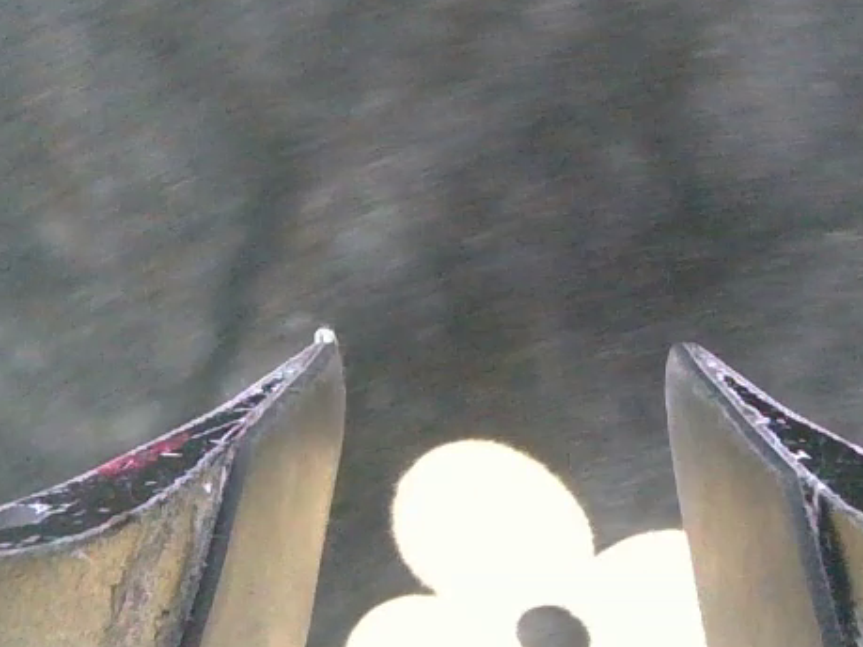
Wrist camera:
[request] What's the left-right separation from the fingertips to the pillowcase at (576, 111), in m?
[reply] 0.014 m right
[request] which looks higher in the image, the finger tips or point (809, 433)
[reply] the finger tips
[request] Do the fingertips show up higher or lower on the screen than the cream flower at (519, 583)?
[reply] higher
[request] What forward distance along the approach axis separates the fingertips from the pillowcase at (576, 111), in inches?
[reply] 2.1 in
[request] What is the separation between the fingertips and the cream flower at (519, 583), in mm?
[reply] 79 mm
